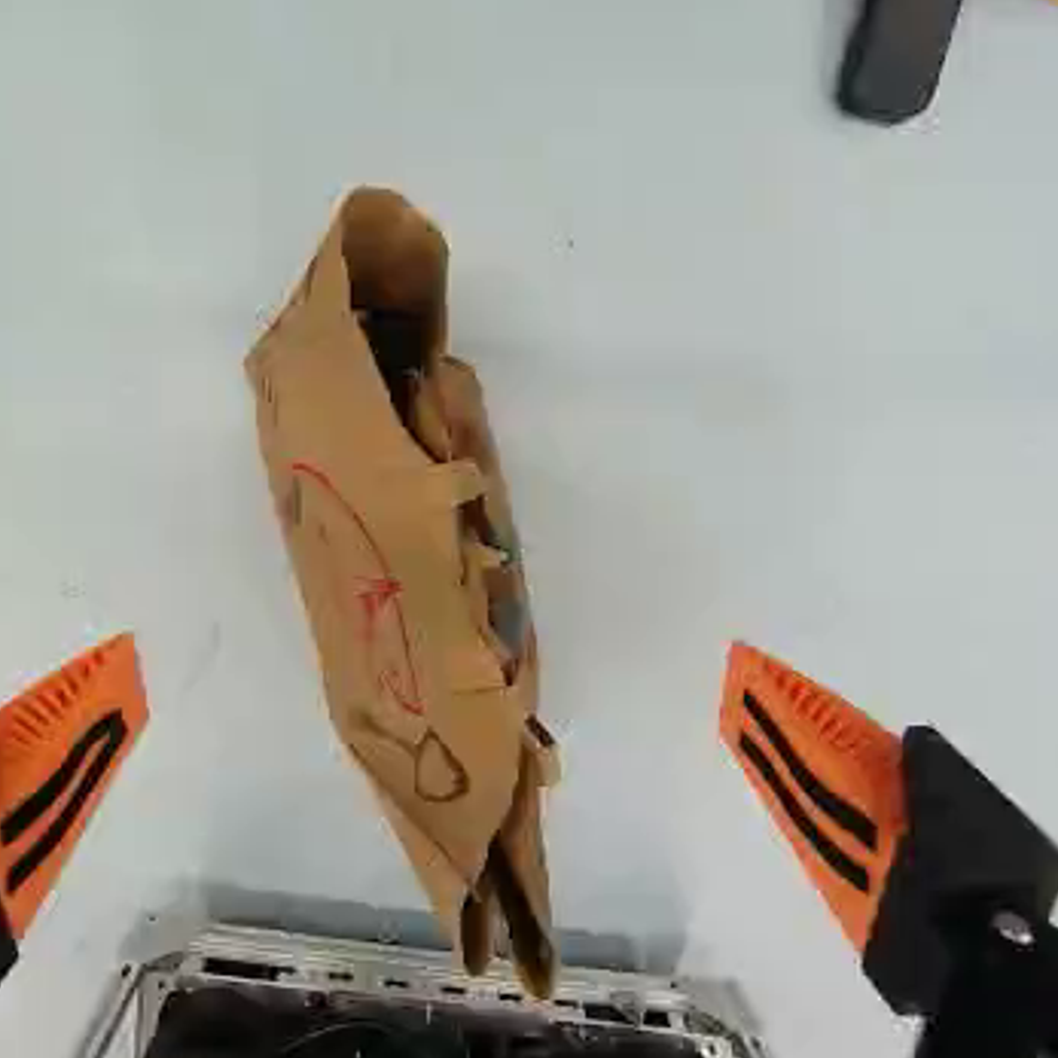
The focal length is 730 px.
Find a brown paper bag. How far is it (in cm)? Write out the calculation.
Position in the image: (385, 477)
Endpoints: (326, 236), (496, 925)
Apparent size = √((496 − 326)² + (925 − 236)²) = 710 px
Physical size ≈ 34.8 cm
Depth = focal length × physical size / apparent size = 730 × 34.8 / 710 = 35.8 cm
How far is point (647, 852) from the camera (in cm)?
70.8
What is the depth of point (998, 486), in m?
0.647
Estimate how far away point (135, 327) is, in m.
0.634
